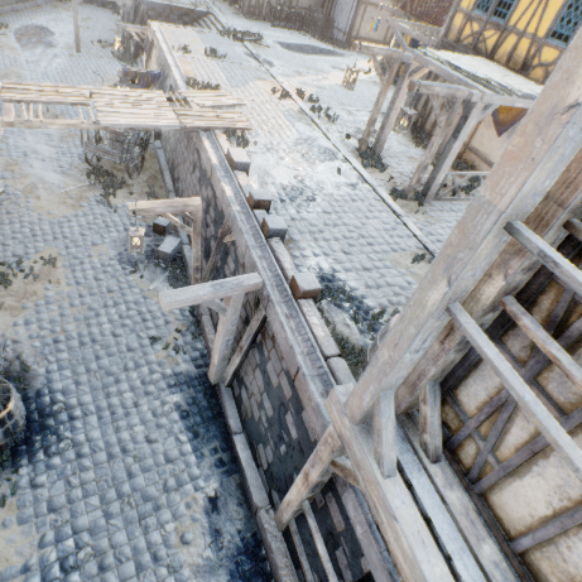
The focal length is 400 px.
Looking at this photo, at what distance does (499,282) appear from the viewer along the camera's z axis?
3.42 meters

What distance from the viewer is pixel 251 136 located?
458 inches

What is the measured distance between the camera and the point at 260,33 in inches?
845

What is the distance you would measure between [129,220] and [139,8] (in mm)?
18006

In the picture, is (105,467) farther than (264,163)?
No

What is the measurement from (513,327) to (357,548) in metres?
3.56

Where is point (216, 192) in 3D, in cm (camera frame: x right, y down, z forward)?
(-184, -244, 968)

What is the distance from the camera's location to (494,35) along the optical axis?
1210 centimetres

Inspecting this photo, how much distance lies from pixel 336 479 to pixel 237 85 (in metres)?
13.9

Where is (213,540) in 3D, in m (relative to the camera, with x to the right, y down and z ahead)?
(-1.31, 4.14, 6.98)

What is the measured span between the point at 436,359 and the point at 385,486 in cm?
135

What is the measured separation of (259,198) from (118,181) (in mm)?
8062

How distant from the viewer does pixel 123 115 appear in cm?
1007

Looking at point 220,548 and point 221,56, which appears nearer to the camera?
point 220,548

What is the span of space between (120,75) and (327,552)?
15.4 metres

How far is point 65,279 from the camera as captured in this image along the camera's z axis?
10373 millimetres

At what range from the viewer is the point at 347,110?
50.4 ft

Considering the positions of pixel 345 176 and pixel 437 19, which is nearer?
pixel 345 176

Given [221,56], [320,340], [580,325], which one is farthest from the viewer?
[221,56]

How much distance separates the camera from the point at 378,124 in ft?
49.3

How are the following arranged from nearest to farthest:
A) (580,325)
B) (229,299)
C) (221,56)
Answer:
1. (580,325)
2. (229,299)
3. (221,56)

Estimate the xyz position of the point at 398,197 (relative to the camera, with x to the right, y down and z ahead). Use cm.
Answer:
(278, -248, 1058)

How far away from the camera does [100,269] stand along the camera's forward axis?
35.8 feet
